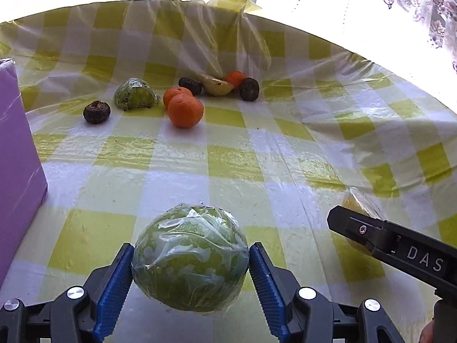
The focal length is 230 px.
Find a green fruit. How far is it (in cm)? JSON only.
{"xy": [192, 255], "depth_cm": 9.5}
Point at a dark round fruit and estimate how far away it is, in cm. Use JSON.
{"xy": [95, 113], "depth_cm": 26.2}
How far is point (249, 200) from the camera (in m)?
0.20
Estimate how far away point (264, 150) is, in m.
0.27
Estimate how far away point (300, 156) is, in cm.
27.4
